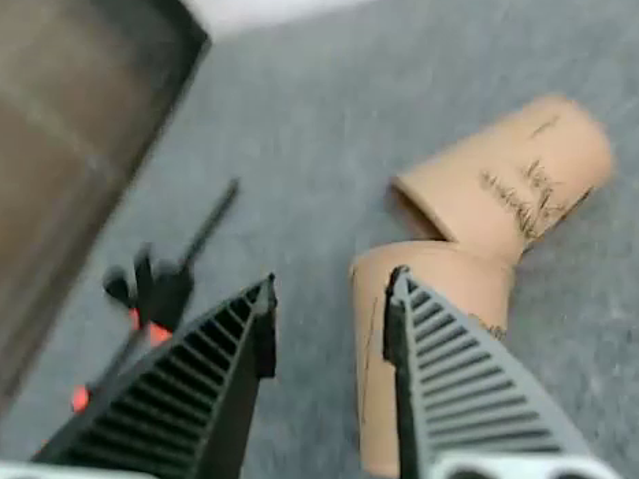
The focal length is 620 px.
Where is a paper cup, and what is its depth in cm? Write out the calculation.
Pixel: (493, 192)
Endpoints: (482, 132), (541, 235)
Size in pixels = √((541 − 482)² + (235 − 132)²) = 119 px
Actual size ≈ 5.5 cm
Depth = focal length × actual size / size in pixels = 620 × 5.5 / 119 = 28.7 cm
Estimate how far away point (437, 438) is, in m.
0.082
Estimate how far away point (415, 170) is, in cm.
29.3
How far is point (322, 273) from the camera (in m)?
0.370
